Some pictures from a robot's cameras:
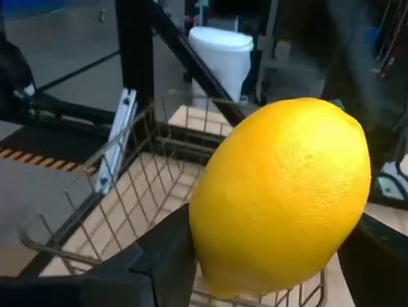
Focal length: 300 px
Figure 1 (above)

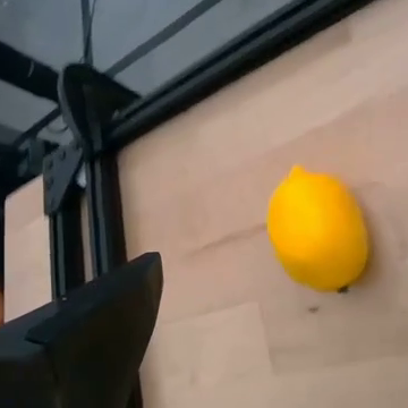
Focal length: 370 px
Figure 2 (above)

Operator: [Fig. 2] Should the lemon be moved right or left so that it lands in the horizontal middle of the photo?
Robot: left
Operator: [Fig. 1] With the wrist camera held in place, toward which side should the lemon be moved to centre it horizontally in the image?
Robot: left
